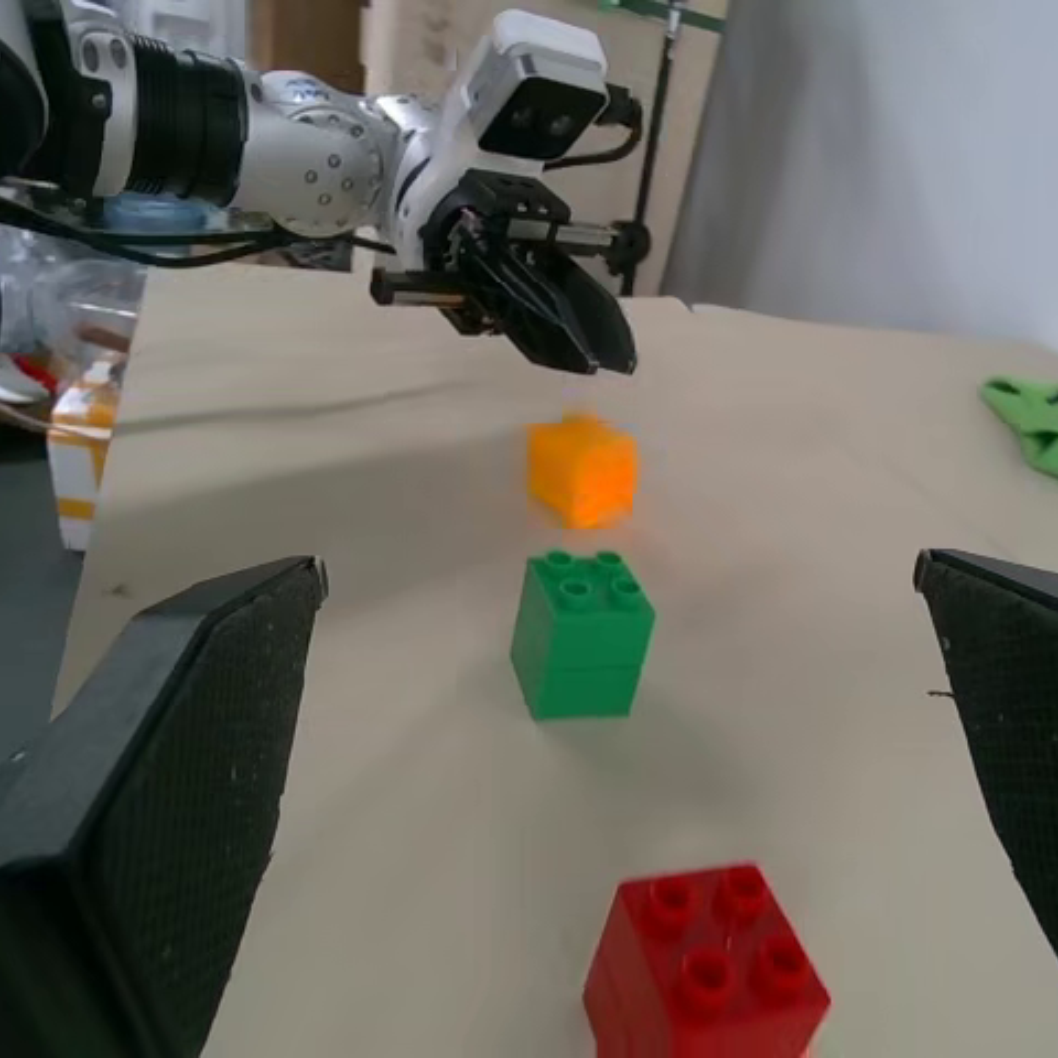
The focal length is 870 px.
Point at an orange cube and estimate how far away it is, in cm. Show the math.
Location: (580, 457)
Endpoints: (583, 415), (583, 527)
Size in pixels = 527 - 415 = 112 px
Actual size ≈ 4.7 cm
Depth = focal length × actual size / size in pixels = 870 × 4.7 / 112 = 36.5 cm
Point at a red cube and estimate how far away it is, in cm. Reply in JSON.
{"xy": [702, 970], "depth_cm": 15.2}
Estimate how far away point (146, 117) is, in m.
0.313
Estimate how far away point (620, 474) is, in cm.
35.9
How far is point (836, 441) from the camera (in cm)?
51.8
